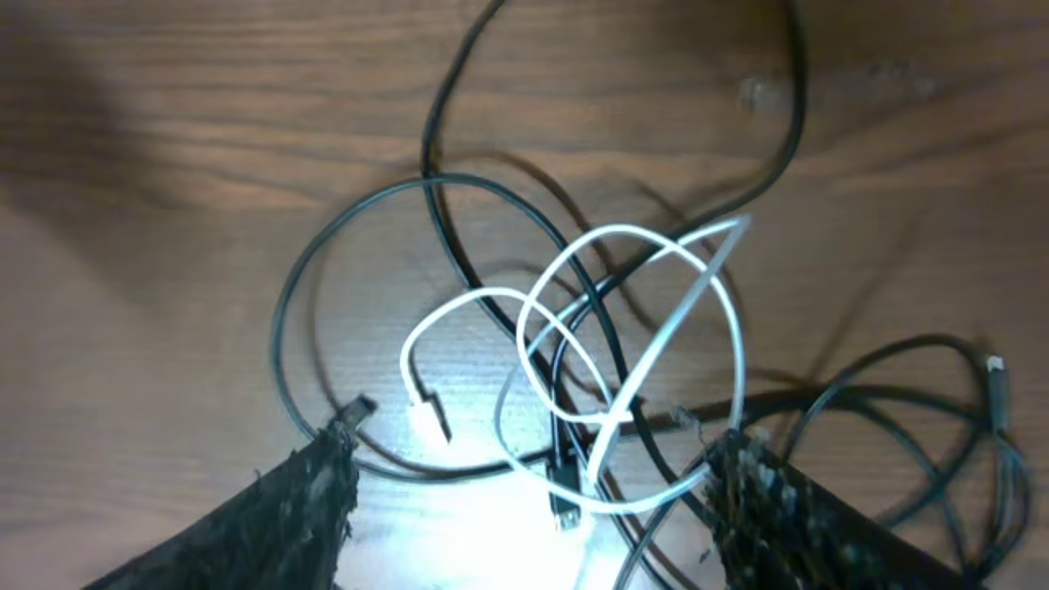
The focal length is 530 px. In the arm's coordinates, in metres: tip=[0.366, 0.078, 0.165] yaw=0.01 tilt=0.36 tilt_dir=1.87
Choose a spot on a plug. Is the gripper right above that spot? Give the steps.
Plug: pixel (563, 474)
Where the gripper would land: (557, 333)
Offset right in the picture ≈ 0.003 m
Offset up in the picture ≈ -0.073 m
Picture right, in the arm's axes = (cos(yaw), sin(yaw)) = (cos(0.01), sin(0.01)) = (1.000, 0.010)
Picture up, in the arm's axes = (-sin(yaw), cos(yaw)) = (-0.010, 1.000)
Move = offset right × picture right + offset up × picture up = 0.003 × (1.000, 0.010) + (-0.073) × (-0.010, 1.000) = (0.004, -0.073) m
Goal = tip + move = (0.366, 0.078) + (0.004, -0.073) = (0.370, 0.005) m
Length of the move = √(0.004² + (-0.073)²) = 0.073 m
Lined up (within 0.02 m)? 0.073 ≥ 0.02, so no
